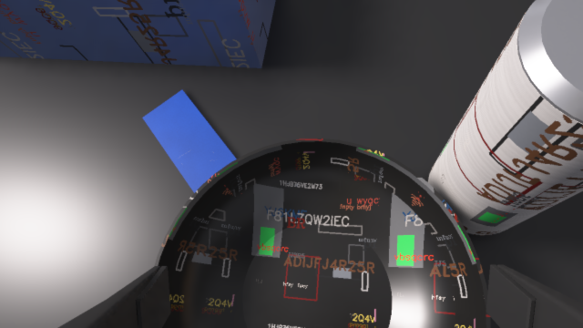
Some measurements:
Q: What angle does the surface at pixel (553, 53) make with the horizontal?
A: 0°
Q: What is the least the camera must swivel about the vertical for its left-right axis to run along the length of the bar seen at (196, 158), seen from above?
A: 53°
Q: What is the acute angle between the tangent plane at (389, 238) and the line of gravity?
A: 64°
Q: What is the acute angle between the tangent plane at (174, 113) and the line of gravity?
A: 90°
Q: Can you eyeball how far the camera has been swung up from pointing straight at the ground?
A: 23°
